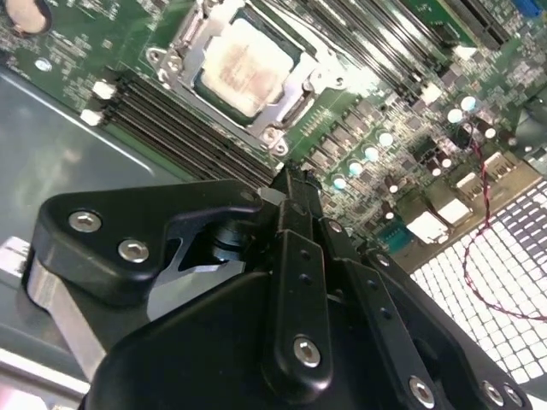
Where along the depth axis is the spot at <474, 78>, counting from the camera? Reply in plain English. 193 mm from the camera.
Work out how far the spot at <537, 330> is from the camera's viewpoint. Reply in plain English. 149 mm.
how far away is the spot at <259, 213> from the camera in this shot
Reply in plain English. Around 113 mm.
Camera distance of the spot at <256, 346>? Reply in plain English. Estimated at 67 mm.
